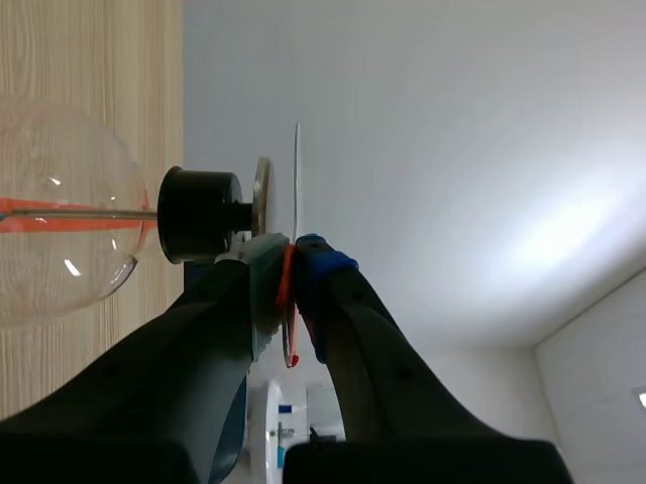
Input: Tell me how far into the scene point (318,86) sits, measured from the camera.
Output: 1.08 metres
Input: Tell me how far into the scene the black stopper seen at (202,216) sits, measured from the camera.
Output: 0.15 metres
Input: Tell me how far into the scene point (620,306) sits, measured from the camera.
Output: 2.03 metres
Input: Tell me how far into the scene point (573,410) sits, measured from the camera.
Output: 2.37 metres
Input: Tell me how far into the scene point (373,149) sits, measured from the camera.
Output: 1.28 metres
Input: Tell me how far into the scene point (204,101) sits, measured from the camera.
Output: 1.11 metres
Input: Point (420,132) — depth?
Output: 1.23 metres
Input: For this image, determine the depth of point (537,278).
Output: 1.97 metres
